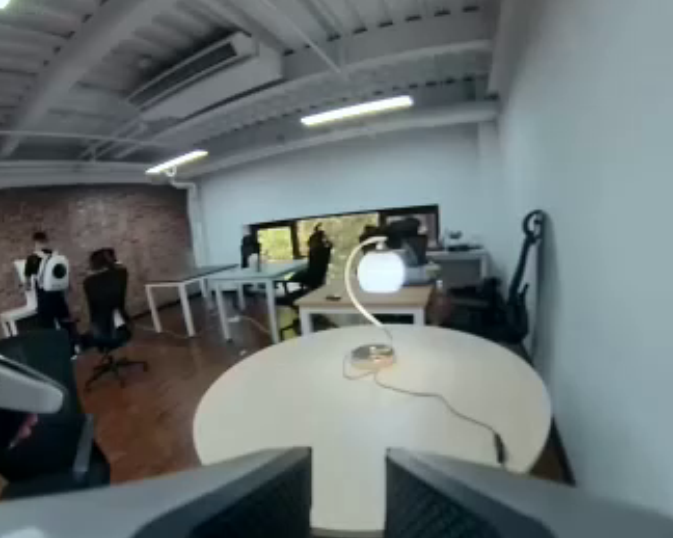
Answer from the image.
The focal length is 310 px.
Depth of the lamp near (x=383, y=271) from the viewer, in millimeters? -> around 874 millimeters
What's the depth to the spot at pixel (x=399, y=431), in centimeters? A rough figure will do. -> around 62 centimeters
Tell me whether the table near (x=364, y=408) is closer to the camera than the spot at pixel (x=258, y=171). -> yes
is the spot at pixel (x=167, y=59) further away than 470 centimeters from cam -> no
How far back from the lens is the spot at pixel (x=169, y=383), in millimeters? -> around 2534 millimeters
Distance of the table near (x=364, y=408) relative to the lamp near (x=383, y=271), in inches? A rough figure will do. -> around 15 inches
